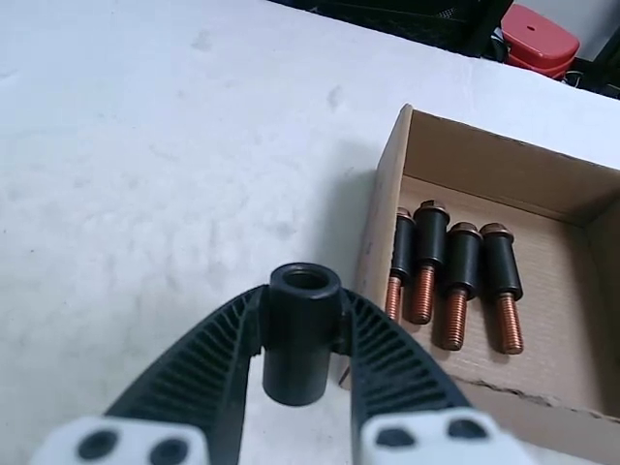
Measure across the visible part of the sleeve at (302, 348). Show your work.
Actual size ≈ 4.4 cm
Edges: (302, 263), (302, 405)
Size in the image = 405 − 263 = 142 px
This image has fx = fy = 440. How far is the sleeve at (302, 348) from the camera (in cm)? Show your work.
Distance = focal length × actual size / size in the image = 440 × 4.4 / 142 = 13.6 cm
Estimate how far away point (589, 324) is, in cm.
24.3
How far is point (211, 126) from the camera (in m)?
0.284
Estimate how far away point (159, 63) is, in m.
0.316
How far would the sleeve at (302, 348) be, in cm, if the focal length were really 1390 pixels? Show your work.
Distance = focal length × actual size / size in the image = 1390 × 4.4 / 142 = 43.1 cm
